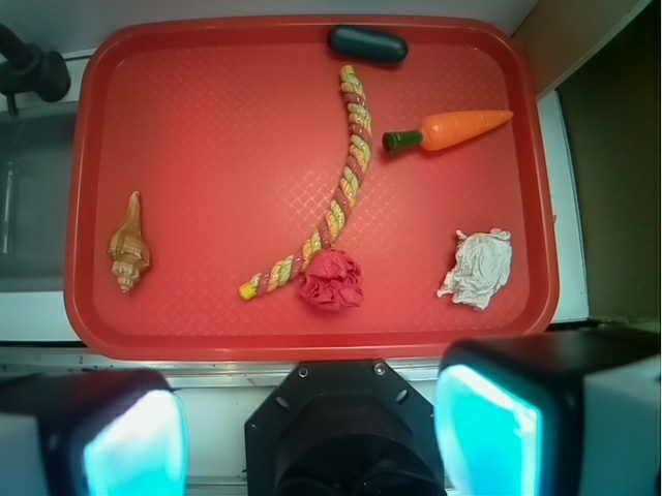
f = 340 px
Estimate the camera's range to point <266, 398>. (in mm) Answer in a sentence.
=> The camera is 263 mm from point <266, 398>.
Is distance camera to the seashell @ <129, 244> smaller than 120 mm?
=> no
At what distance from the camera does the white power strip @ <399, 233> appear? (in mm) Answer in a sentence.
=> This photo doesn't show any white power strip.
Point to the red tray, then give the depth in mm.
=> <206, 155>, 297 mm
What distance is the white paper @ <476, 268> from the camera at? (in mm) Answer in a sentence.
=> That's 267 mm.
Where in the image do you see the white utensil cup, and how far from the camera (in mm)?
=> This photo doesn't show any white utensil cup.
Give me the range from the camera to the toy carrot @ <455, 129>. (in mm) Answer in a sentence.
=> I'd say 283 mm.
